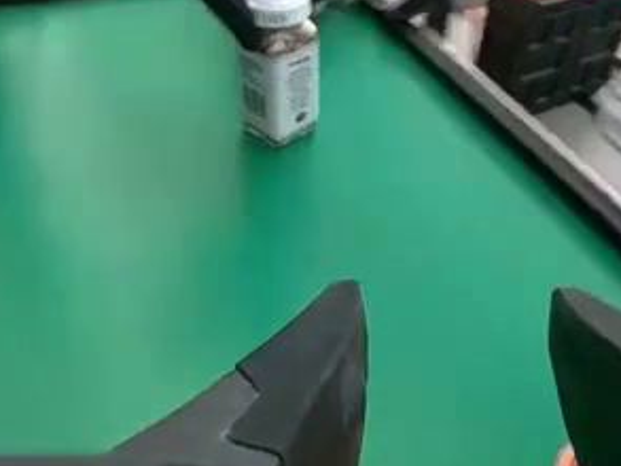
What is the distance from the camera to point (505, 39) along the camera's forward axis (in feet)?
6.51

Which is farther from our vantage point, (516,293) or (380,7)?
(380,7)

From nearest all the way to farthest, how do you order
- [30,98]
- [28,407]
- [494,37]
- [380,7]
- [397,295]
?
[28,407] < [397,295] < [30,98] < [380,7] < [494,37]

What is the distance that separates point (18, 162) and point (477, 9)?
8.639 feet

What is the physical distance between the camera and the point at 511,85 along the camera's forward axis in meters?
2.03

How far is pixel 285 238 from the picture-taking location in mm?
434

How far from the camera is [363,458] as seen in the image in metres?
0.34

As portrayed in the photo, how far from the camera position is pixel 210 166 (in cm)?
48.1

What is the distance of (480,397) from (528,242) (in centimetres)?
12.5

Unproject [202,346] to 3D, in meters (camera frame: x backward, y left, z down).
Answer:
(-0.376, 0.055, 0.059)

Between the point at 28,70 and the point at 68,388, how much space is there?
0.986ft

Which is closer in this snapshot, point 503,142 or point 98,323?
point 98,323

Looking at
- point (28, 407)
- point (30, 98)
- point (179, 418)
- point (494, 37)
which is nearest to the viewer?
point (179, 418)

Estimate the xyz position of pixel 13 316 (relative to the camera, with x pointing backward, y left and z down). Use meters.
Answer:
(-0.385, 0.153, 0.043)

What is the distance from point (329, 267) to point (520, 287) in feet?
0.38

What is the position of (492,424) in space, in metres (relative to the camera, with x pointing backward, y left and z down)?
(-0.348, -0.094, 0.098)

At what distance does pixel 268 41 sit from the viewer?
43.9cm

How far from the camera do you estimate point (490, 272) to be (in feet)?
1.38

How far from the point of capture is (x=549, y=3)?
188.8 centimetres

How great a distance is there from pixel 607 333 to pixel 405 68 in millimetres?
534

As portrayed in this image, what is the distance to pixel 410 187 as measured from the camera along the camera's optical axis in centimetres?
47.3

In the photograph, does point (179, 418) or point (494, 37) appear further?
point (494, 37)

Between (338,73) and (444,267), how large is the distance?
0.23 meters
